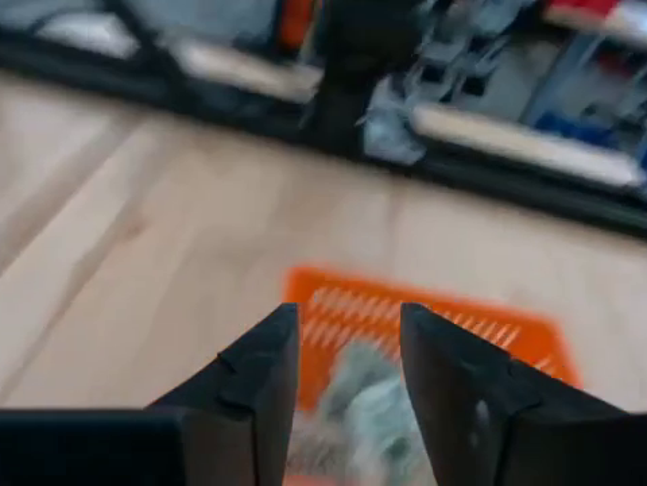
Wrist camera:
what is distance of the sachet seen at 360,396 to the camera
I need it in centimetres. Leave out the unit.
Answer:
21.8
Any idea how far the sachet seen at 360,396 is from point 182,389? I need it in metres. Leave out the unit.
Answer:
0.169
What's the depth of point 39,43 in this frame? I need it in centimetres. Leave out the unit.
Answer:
41.6
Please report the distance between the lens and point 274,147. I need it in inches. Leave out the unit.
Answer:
16.2
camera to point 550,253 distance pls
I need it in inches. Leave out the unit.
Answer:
15.3
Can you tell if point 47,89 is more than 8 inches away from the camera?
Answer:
yes
